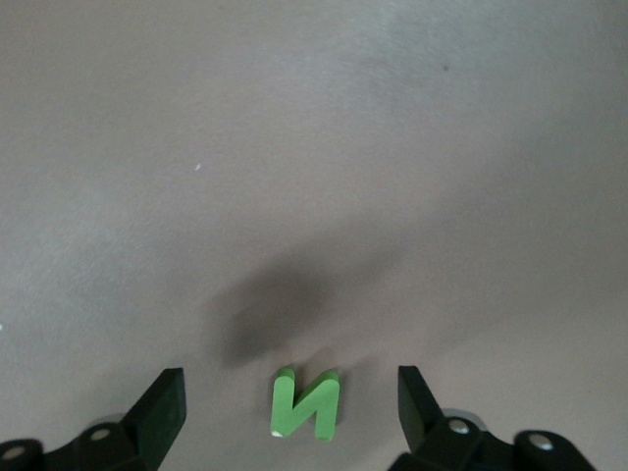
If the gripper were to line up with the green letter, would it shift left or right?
Right

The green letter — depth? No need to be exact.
0.17 m

